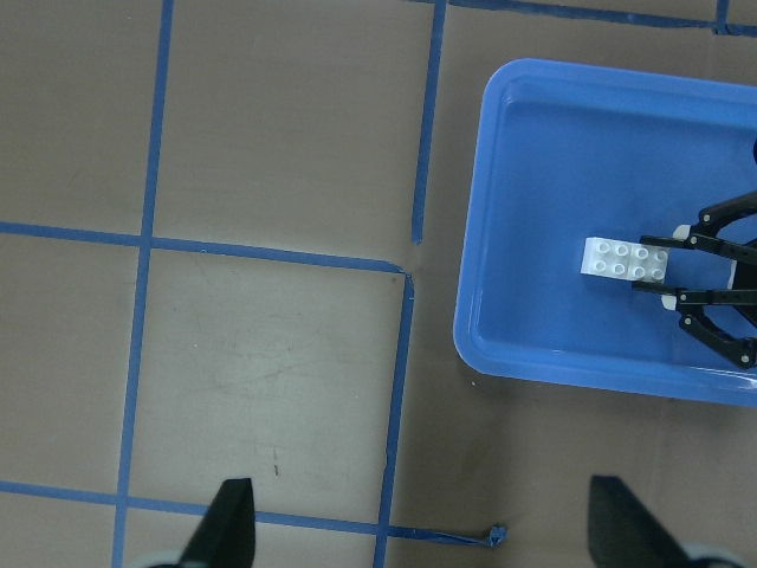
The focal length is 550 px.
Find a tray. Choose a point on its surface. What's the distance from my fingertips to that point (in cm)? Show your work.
Where the fingertips would meet: pixel (423, 482), depth ≈ 16.0 cm
Tray: pixel (568, 154), depth ≈ 48.4 cm
Forward = object depth - fingertip depth = 48.4 - 16.0 = 32.4 cm
Right of the fingertips ≈ 15.2 cm
Down from the fingertips ≈ -17.2 cm
Total distance = sqrt(forward^2 + right^2 + down^2) = sqrt(32.4^2 + 15.2^2 + (-17.2)^2) = 39.7 cm
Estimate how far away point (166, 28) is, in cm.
48.9
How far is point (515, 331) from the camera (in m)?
0.491
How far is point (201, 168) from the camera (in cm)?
49.2
